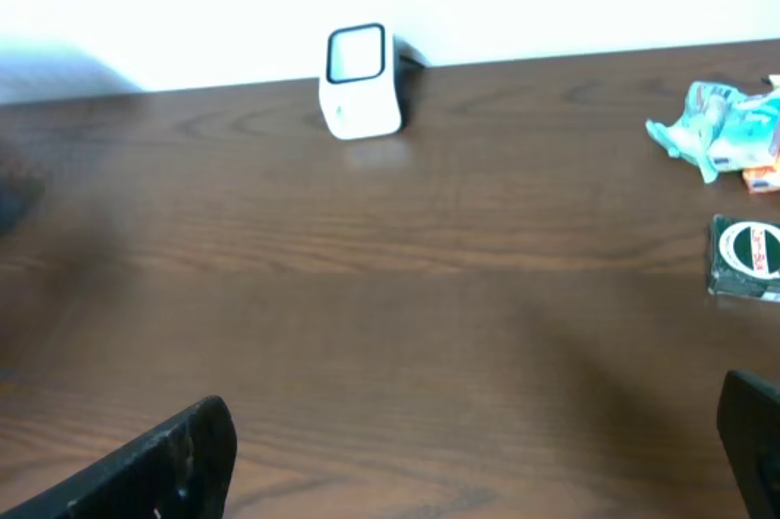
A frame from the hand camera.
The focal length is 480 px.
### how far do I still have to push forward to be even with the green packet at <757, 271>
24.8 centimeters.

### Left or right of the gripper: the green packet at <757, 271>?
Right.

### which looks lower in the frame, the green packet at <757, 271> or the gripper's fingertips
The gripper's fingertips.

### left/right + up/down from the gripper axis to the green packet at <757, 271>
22.1 centimeters to the right; 8.9 centimeters down.

